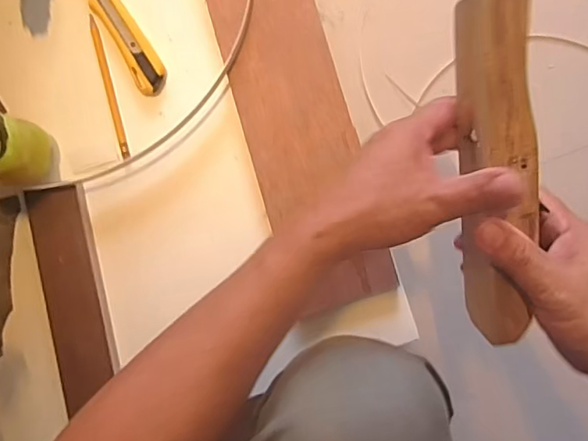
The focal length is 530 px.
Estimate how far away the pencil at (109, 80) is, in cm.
55.7
